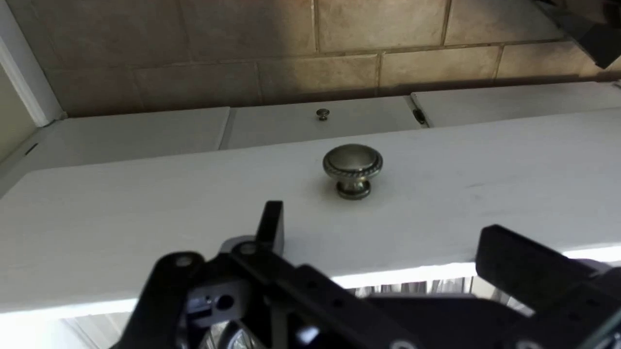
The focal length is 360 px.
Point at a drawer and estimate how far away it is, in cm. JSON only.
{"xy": [268, 125], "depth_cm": 79.2}
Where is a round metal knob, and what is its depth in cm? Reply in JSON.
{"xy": [352, 161], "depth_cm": 16.7}
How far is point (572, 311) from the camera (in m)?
0.082
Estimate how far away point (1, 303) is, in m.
0.143
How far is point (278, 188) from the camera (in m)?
0.189
